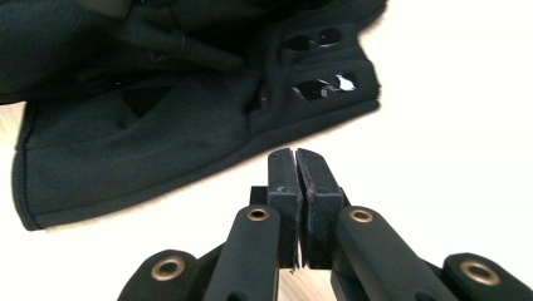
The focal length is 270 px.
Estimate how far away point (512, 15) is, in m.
0.158
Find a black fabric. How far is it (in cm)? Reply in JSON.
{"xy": [171, 88], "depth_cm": 15.3}
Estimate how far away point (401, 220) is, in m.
0.117
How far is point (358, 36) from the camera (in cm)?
16.4
